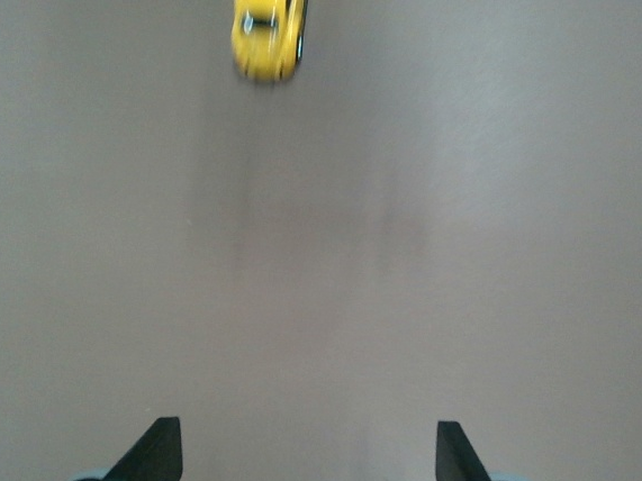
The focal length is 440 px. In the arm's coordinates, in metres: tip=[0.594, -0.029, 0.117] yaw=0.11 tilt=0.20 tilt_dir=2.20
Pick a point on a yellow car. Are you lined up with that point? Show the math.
Yellow car: at (267, 33)
Where the gripper would land: (342, 372)
Error right in the image ≈ -0.046 m
Error up in the image ≈ 0.226 m
Image right, in the arm's axes = (cos(yaw), sin(yaw)) = (cos(0.11), sin(0.11)) = (0.994, 0.110)
Image up, in the arm's axes = (-sin(yaw), cos(yaw)) = (-0.110, 0.994)
Move = error right · image right + error up · image up = -0.046 · (0.994, 0.110) + 0.226 · (-0.110, 0.994) = (-0.071, 0.220) m
New position = tip + move = (0.594, -0.029) + (-0.071, 0.220) = (0.523, 0.191) m
Length of the move = √((-0.071)² + 0.220²) = 0.231 m
Lined up (within 0.02 m)? 0.231 ≥ 0.02, so no
